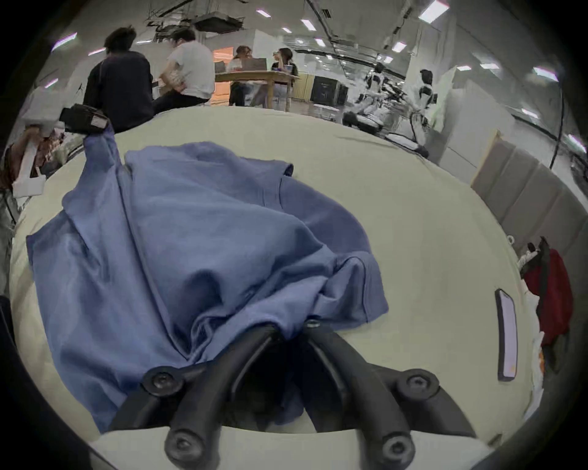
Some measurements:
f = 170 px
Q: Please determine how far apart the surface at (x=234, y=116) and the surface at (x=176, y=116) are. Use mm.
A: 337 millimetres
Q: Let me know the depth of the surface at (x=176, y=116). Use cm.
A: 55.4 centimetres
